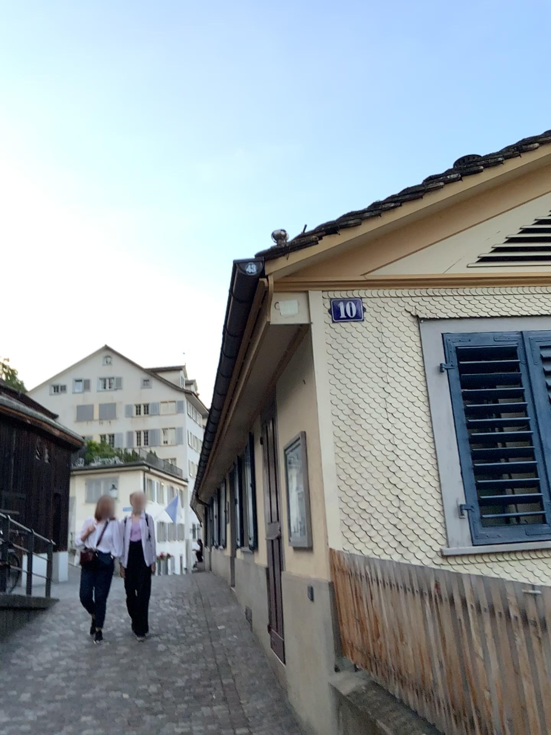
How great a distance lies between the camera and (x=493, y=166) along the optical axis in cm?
396

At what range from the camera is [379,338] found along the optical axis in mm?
3801

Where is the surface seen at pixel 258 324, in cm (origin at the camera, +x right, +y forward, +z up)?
(-11, 418, 24)

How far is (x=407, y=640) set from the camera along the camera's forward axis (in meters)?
2.35

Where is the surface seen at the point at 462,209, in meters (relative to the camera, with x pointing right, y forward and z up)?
(1.26, 4.12, 1.01)

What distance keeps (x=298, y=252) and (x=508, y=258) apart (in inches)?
54.9

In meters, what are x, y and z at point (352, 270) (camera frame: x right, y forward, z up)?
(0.51, 3.93, 0.58)

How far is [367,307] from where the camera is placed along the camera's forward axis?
3.88 m

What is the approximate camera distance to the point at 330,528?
3.43m

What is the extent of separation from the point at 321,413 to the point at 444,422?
2.46ft

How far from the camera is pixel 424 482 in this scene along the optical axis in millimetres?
3566

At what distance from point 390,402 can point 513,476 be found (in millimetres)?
883

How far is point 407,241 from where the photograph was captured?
402cm

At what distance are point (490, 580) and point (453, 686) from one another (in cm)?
47

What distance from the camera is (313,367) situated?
369 centimetres

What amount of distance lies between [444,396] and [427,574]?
1.76 metres

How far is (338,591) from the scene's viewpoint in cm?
324
